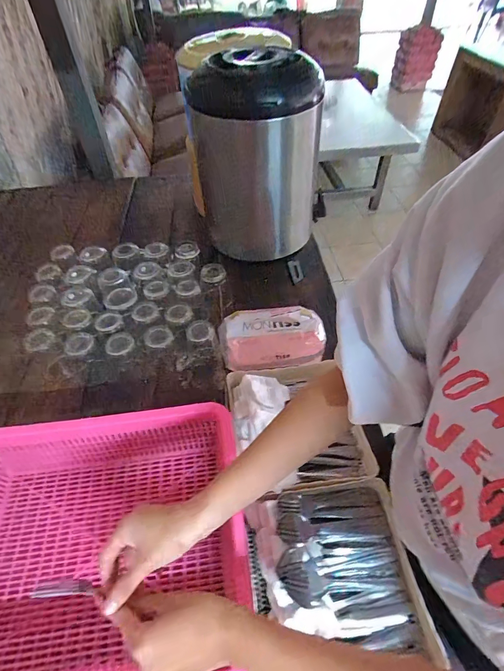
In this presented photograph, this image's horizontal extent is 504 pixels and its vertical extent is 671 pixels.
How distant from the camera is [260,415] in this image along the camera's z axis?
56.6 cm

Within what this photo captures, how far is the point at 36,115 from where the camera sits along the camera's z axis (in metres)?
1.731

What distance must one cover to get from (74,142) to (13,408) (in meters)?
1.665

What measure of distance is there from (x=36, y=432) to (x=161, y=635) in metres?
0.338

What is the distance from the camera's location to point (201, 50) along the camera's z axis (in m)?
0.908

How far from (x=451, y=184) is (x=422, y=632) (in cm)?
51.7

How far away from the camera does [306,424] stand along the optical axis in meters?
0.375

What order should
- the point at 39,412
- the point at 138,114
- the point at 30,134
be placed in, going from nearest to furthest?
1. the point at 39,412
2. the point at 30,134
3. the point at 138,114

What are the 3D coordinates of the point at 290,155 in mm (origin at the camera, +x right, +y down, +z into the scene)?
(73, -337, 659)

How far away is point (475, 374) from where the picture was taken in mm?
236

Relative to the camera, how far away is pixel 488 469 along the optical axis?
25.9cm

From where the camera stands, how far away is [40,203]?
1.178 metres

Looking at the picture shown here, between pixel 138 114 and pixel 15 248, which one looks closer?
pixel 15 248

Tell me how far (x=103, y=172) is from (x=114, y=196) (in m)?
1.003

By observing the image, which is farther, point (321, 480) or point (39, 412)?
point (39, 412)

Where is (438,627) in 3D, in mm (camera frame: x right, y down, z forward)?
(212, 332, 402)

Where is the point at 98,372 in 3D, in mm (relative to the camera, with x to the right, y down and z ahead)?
(-307, 74, 706)

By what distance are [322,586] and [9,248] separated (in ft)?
4.303

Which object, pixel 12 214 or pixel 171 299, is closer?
pixel 171 299

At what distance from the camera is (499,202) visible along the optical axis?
20.8 cm

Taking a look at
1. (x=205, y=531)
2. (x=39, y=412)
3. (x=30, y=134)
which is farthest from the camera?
(x=30, y=134)

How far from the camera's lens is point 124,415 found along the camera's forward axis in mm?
519

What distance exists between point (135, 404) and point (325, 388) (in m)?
0.444
